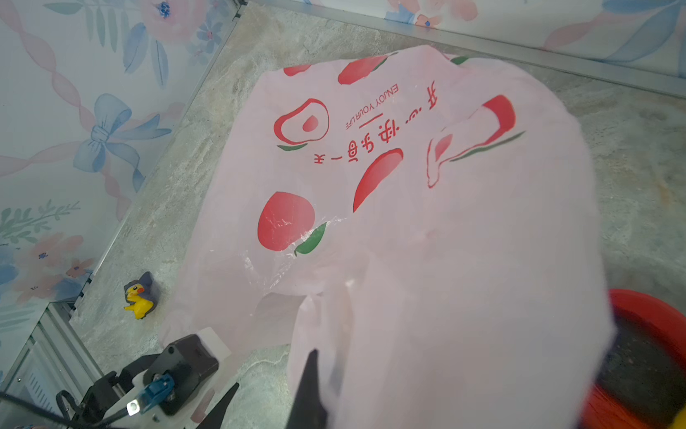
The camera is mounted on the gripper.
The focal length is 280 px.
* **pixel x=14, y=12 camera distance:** 34.2 cm
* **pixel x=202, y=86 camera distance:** 54.0 cm
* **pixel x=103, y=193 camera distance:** 52.8 cm
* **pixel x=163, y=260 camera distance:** 47.4 cm
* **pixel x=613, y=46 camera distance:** 35.4 cm
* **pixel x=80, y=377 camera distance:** 46.6 cm
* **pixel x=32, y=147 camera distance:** 41.0 cm
